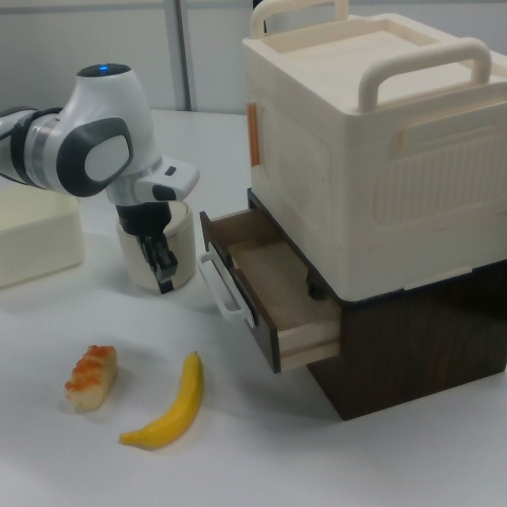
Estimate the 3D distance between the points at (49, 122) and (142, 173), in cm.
13.8
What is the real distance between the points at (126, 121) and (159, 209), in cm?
14.2
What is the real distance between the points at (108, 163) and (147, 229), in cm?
14.9
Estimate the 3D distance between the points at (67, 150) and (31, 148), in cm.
5.6
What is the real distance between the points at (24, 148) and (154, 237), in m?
0.223
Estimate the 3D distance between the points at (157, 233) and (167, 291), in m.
0.124
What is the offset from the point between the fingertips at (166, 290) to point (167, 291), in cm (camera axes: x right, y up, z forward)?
0.2, -0.1, -1.3
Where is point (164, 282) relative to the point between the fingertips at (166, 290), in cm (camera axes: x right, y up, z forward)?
-0.3, 1.4, -2.6
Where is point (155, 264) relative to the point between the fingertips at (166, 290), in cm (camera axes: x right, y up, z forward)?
-1.7, 4.2, -5.1
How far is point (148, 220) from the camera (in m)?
0.884
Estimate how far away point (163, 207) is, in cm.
89.0
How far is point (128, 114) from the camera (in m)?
0.793
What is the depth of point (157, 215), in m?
0.886
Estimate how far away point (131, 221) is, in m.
0.887
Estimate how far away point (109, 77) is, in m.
0.769
